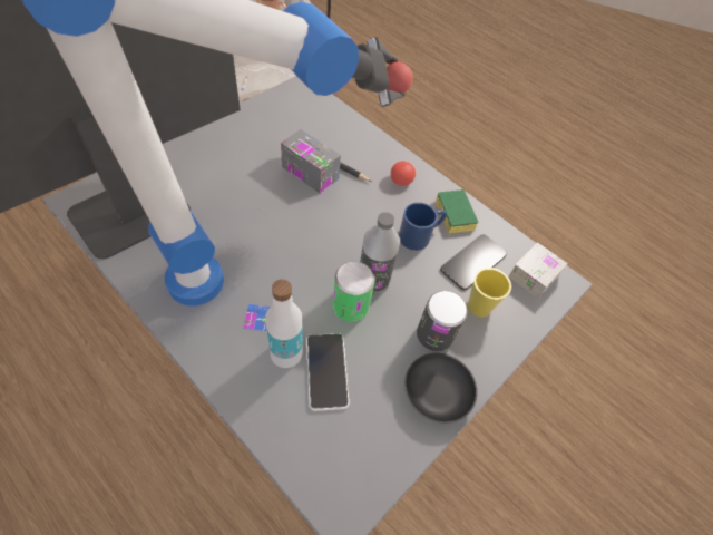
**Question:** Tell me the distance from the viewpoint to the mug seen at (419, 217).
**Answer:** about 1.12 m

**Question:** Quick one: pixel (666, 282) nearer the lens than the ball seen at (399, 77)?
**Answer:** nope

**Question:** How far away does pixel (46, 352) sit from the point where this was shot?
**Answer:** about 1.87 m

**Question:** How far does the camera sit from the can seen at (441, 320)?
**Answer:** about 0.89 m

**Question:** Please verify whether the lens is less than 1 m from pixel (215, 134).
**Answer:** nope

